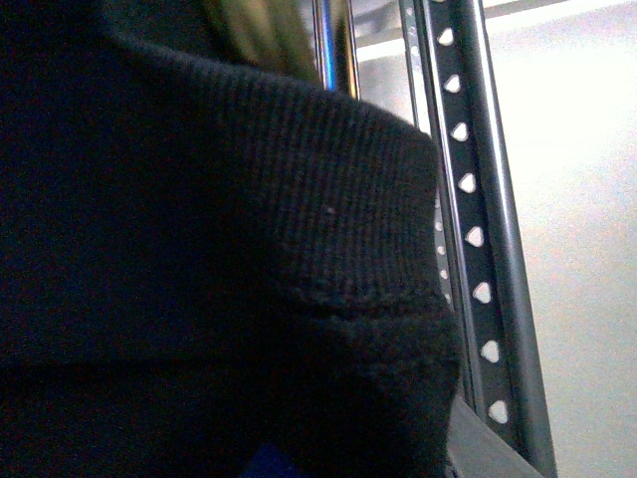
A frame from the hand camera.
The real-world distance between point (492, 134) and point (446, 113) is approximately 5.3 centimetres.
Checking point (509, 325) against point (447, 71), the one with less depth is point (509, 325).
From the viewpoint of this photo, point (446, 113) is 39.4 centimetres away.
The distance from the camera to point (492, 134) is 36.5 centimetres.
